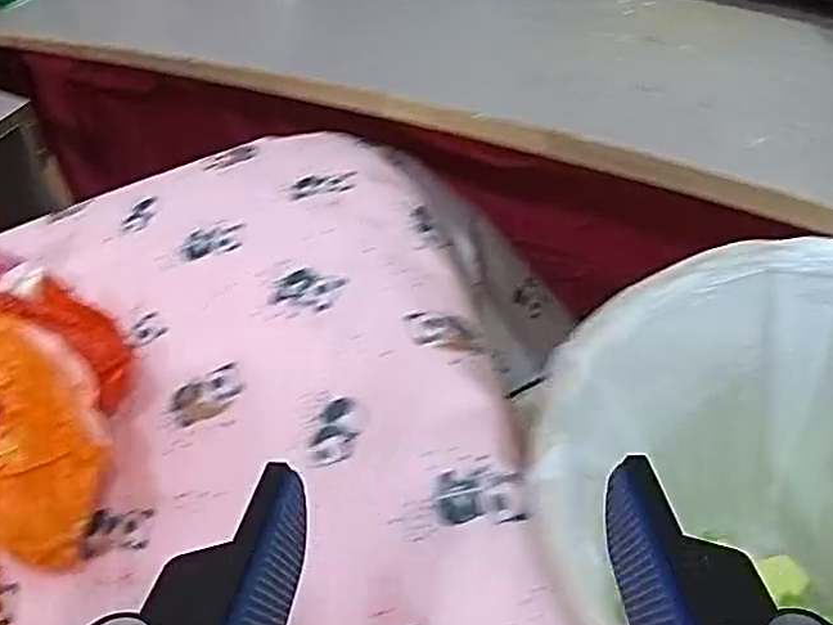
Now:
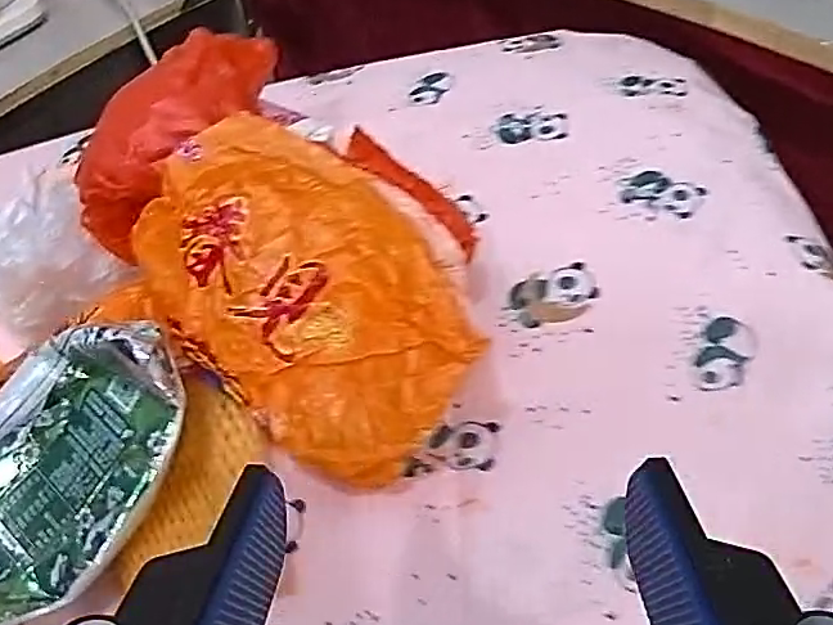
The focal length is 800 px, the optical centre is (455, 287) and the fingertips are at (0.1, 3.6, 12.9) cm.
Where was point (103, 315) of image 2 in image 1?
out of view
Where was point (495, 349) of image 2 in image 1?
[148, 449]
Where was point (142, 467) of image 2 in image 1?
out of view
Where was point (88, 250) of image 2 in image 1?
out of view
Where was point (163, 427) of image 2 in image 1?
out of view
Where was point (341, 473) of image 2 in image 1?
[31, 560]
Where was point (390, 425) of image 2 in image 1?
[54, 519]
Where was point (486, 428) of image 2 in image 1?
[144, 515]
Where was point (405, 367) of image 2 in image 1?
[60, 472]
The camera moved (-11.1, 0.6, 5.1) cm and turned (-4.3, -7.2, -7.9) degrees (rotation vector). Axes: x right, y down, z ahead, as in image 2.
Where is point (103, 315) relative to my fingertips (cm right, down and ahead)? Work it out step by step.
Same point in image 1: out of view, so can't triangulate
Estimated depth ≈ 28.9 cm
Right of the camera ≈ -13.7 cm
Down from the camera ≈ 1.1 cm
From the fingertips = (right, down, depth) - fingertips = (-13.7, 1.1, 28.9) - (0.1, 3.6, 12.9) = (-13.8, -2.5, 16.0) cm
Would the fingertips close on that exact spot? no
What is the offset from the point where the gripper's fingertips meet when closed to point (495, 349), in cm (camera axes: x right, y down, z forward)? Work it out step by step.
Same point in image 1: (148, 449)
Lens distortion: too large to triangulate
Estimated depth ≈ 29.7 cm
Right of the camera = (x - centre x) * depth / focal length = (495 - 455) * 29.7 / 800 = 1.5 cm
Down from the camera = (y - centre y) * depth / focal length = (349 - 287) * 29.7 / 800 = 2.3 cm
From the fingertips = (right, down, depth) - fingertips = (1.5, 2.3, 29.7) - (0.1, 3.6, 12.9) = (1.4, -1.3, 16.8) cm
Would the fingertips close on that exact spot? no
